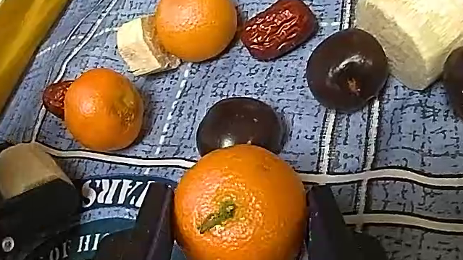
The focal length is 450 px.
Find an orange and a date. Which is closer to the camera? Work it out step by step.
Orange: at (240, 206), depth ≈ 10.0 cm
Date: at (288, 23), depth ≈ 17.0 cm
Comparison: 10.0 < 17.0
Answer: orange
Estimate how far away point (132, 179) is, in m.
0.170
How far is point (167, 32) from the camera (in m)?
0.183
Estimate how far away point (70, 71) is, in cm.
22.6
